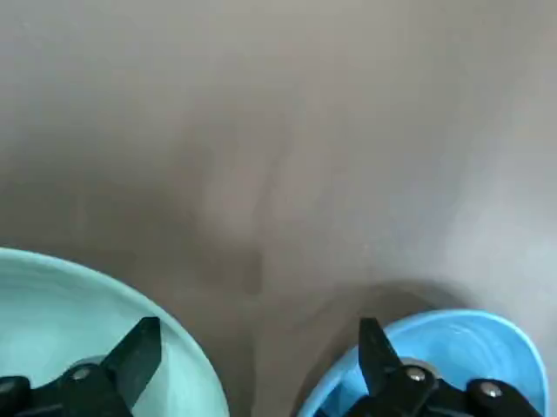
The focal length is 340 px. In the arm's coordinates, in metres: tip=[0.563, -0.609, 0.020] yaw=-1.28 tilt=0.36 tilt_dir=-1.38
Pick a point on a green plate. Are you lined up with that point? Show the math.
Green plate: at (79, 312)
Spot straight below the gripper: (253, 308)
Offset right in the image: about -0.076 m
Offset up in the image: about 0.011 m
Image right, in the arm's axes = (cos(yaw), sin(yaw)) = (cos(-1.28), sin(-1.28)) = (0.287, -0.958)
Image up, in the arm's axes = (-sin(yaw), cos(yaw)) = (0.958, 0.287)
Move = offset right * image right + offset up * image up = -0.076 * (0.287, -0.958) + 0.011 * (0.958, 0.287) = (-0.011, 0.076) m
Goal = tip + move = (0.563, -0.609) + (-0.011, 0.076) = (0.552, -0.533) m
Length of the move = sqrt((-0.011)^2 + 0.076^2) = 0.077 m
Lined up (within 0.02 m)? 0.077 >= 0.02, so no
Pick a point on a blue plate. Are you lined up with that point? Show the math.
Blue plate: at (453, 348)
Spot straight below the gripper: (253, 308)
Offset right in the image: about 0.118 m
Offset up in the image: about -0.038 m
Image right, in the arm's axes = (cos(yaw), sin(yaw)) = (cos(-1.28), sin(-1.28)) = (0.287, -0.958)
Image up, in the arm's axes = (-sin(yaw), cos(yaw)) = (0.958, 0.287)
Move = offset right * image right + offset up * image up = 0.118 * (0.287, -0.958) + (-0.038) * (0.958, 0.287) = (-0.003, -0.124) m
Goal = tip + move = (0.563, -0.609) + (-0.003, -0.124) = (0.560, -0.733) m
Length of the move = sqrt((-0.003)^2 + (-0.124)^2) = 0.124 m
Lined up (within 0.02 m)? 0.124 >= 0.02, so no
